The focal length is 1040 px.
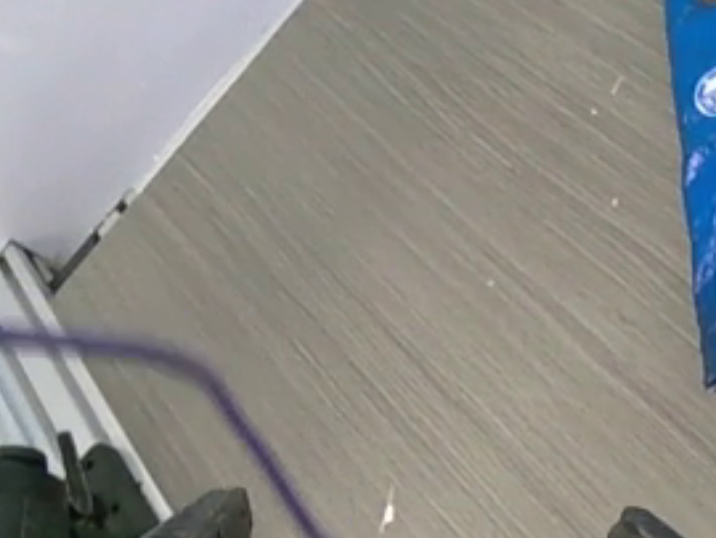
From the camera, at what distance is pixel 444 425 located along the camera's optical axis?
0.51m

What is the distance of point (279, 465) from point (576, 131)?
0.23m

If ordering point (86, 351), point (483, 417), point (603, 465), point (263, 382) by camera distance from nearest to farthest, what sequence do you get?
point (603, 465), point (483, 417), point (263, 382), point (86, 351)

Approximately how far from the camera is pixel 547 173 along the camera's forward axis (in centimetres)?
53.4

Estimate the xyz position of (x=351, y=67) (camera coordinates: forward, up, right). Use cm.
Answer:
(65.1, 12.0, -0.3)

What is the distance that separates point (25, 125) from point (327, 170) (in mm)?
235

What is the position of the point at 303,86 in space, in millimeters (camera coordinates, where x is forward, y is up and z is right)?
(668, 112, -32)

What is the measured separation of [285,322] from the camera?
0.60m

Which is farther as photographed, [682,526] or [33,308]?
[33,308]

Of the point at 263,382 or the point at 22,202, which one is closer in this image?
the point at 263,382

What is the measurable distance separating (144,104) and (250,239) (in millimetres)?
184

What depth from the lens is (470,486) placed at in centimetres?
48.4

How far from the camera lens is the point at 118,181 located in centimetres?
79.6

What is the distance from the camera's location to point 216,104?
28.01 inches

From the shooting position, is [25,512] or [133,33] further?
[133,33]

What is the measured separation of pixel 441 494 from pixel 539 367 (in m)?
0.08

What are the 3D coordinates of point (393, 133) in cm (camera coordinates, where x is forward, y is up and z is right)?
(60.8, 7.6, 2.1)

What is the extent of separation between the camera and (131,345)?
0.66 metres

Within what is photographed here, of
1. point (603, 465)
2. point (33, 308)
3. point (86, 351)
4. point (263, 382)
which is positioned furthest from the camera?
point (33, 308)

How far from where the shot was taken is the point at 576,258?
0.50 m

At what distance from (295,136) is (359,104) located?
0.05 meters

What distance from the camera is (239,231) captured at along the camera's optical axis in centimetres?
64.9

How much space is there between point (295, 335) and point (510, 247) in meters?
0.14
